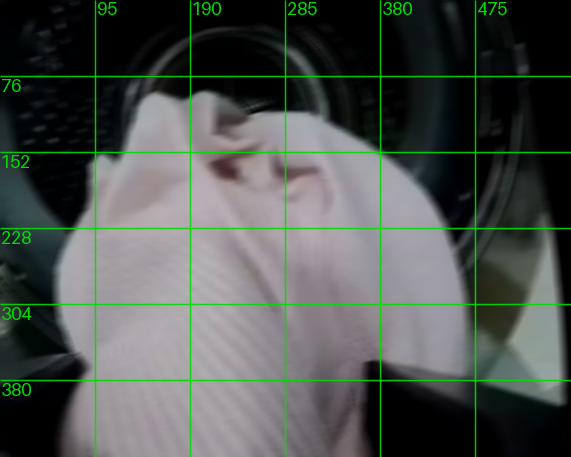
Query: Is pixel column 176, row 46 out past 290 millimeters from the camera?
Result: Yep.
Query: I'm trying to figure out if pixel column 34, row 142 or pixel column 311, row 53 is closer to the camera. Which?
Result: pixel column 34, row 142
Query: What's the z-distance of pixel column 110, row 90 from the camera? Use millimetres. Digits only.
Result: 369
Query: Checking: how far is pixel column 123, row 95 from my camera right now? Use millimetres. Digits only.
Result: 395
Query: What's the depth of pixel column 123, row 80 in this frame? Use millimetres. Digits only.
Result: 380
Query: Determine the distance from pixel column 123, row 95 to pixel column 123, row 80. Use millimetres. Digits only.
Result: 36
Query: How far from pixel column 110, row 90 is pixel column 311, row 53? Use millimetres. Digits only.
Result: 459
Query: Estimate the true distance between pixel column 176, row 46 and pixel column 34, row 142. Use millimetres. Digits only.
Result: 376
